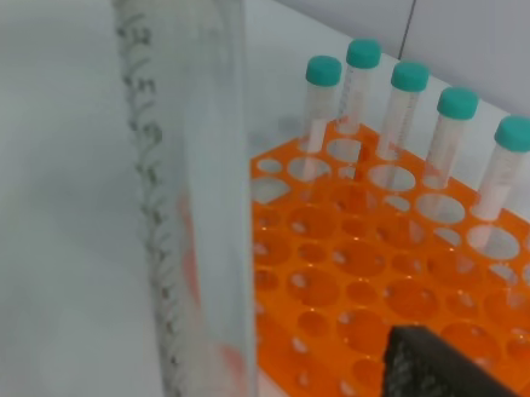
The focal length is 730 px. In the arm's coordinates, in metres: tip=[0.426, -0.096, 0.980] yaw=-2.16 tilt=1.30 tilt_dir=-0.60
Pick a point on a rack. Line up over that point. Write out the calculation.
Rack: pixel (381, 299)
Where the gripper would land: below the picture
Error right in the picture: about 0.122 m
Error up in the picture: about 0.188 m
Picture right, in the arm's axes = (cos(yaw), sin(yaw)) = (cos(-2.16), sin(-2.16)) = (-0.556, -0.831)
Picture up, in the arm's axes = (-sin(yaw), cos(yaw)) = (0.831, -0.556)
Move = error right * picture right + error up * picture up = 0.122 * (-0.556, -0.831) + 0.188 * (0.831, -0.556) = (0.088, -0.206) m
New position = tip + move = (0.426, -0.096) + (0.088, -0.206) = (0.514, -0.302) m
Distance to move = sqrt(0.088^2 + (-0.206)^2) = 0.224 m
Lined up before the move (within 0.02 m)? 0.224 >= 0.02, so no
